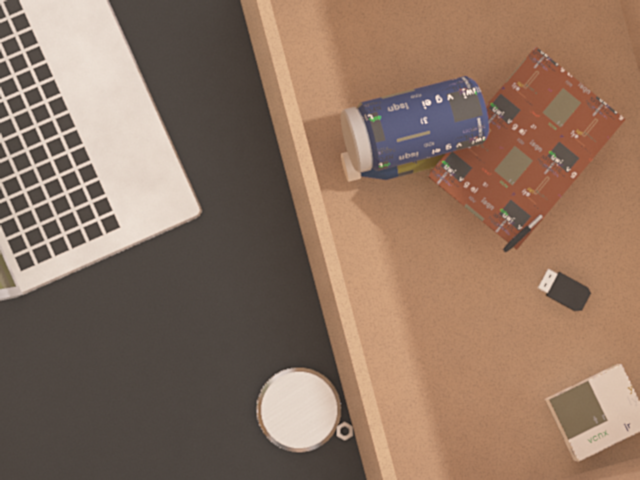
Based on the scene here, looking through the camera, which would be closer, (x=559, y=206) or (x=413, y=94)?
(x=413, y=94)

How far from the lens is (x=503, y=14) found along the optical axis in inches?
76.72

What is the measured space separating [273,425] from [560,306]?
1.069ft

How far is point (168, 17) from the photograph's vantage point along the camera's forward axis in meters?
1.93

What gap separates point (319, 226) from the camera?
1.70m

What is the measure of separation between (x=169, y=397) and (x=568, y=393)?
41.0cm

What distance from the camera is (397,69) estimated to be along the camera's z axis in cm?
193.8

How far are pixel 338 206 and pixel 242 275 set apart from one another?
0.403ft

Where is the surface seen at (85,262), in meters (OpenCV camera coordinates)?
(-0.240, 0.023, 1.896)

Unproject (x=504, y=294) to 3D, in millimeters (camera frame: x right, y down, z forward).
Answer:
(192, 57, 1928)

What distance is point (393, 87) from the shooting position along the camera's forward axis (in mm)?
1937

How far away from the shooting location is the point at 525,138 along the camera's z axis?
1.88m

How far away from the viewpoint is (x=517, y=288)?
75.96 inches

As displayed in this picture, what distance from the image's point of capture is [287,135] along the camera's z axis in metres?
1.77

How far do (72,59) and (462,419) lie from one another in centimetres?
54.9

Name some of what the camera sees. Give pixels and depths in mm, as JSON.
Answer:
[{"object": "jar", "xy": [415, 124], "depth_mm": 1805}]
